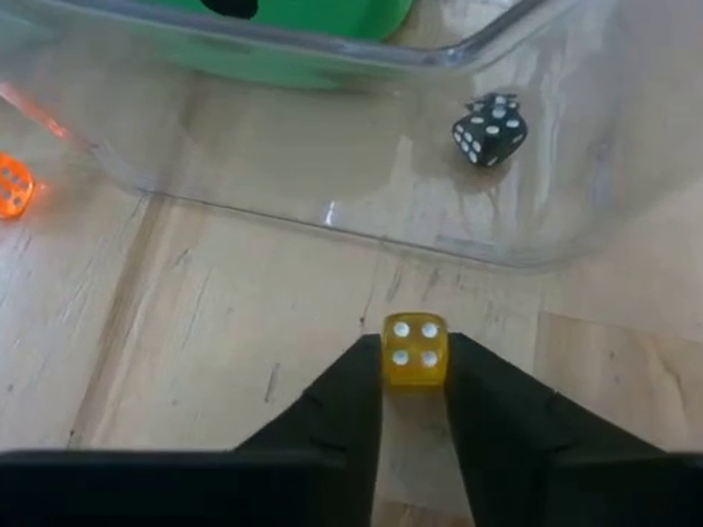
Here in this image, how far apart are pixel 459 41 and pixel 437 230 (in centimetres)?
6.2

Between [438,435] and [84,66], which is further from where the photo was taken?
[84,66]

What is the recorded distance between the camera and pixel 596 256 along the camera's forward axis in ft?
0.384

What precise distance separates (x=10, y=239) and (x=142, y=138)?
4.2cm

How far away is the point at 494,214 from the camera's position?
0.401ft

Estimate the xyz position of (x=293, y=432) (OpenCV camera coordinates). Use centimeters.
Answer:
(-0.8, 2.2, 6.2)

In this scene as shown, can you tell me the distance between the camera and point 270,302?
0.384ft

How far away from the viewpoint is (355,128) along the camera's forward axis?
13.3 centimetres

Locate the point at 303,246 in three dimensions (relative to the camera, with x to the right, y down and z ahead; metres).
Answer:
(-0.012, -0.004, 0.122)

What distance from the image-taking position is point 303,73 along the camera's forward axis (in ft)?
0.443

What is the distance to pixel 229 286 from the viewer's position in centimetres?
11.9

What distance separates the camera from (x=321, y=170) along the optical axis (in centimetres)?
12.9

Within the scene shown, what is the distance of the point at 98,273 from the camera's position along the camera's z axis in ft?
0.398

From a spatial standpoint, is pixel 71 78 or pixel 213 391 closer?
pixel 213 391

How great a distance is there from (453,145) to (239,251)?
64 millimetres

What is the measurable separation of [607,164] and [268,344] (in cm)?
10.1

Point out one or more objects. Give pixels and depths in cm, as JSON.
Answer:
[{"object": "small black die", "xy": [488, 131], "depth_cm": 11.3}, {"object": "small yellow die", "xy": [415, 352], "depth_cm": 10.0}]

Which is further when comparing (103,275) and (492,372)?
(103,275)
